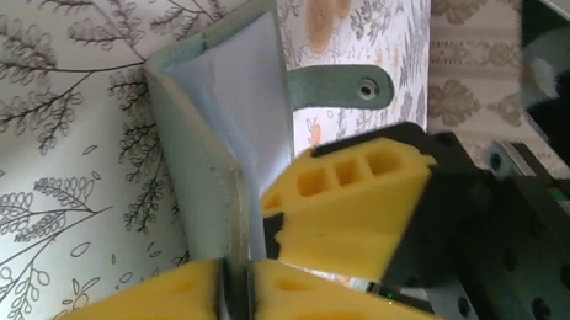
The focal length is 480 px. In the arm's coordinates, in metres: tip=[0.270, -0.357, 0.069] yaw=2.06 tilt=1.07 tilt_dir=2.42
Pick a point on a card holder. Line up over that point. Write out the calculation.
Card holder: pixel (223, 86)
Where the gripper would land: (52, 229)
Gap right in the picture ≈ 0.065 m
Gap up in the picture ≈ 0.031 m
Picture right, in the arm's axes = (cos(yaw), sin(yaw)) = (cos(2.06), sin(2.06)) = (-0.470, 0.883)
Picture up, in the arm's axes = (-sin(yaw), cos(yaw)) = (-0.883, -0.470)
Move = gap right * picture right + gap up * picture up = 0.065 * (-0.470, 0.883) + 0.031 * (-0.883, -0.470) = (-0.058, 0.043) m
Goal = tip + move = (0.270, -0.357) + (-0.058, 0.043) = (0.212, -0.314) m
Length of the move = sqrt((-0.058)^2 + 0.043^2) = 0.072 m
Lined up before the move (within 0.02 m)? 0.072 >= 0.02, so no
